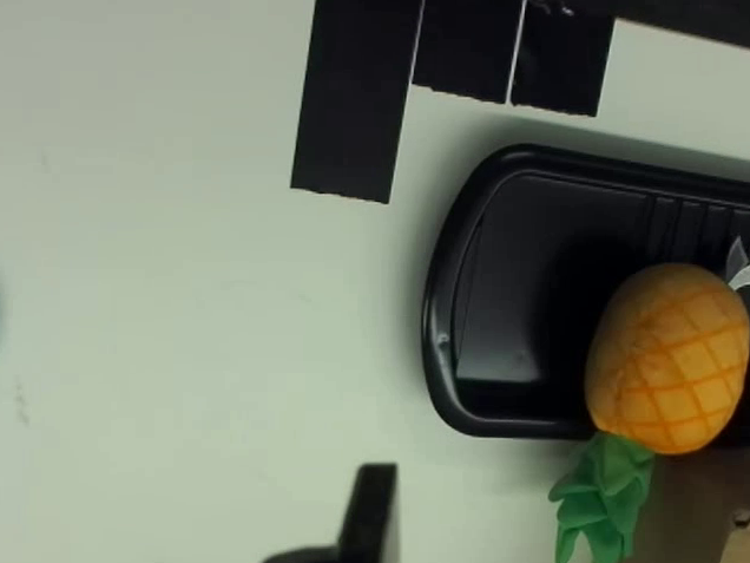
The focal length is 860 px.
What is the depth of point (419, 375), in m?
0.478
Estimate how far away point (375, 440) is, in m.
0.483
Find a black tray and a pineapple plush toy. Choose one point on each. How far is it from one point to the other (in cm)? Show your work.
Black tray: pixel (564, 218), depth ≈ 46.7 cm
Pineapple plush toy: pixel (669, 354), depth ≈ 42.8 cm
Difference across the image ≈ 8.8 cm
Depth difference = 46.7 - 42.8 = 3.9 cm
Distance = √(difference across the image² + depth difference²) = √(8.8² + 3.9²) = 9.6 cm
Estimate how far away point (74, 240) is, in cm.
39.8
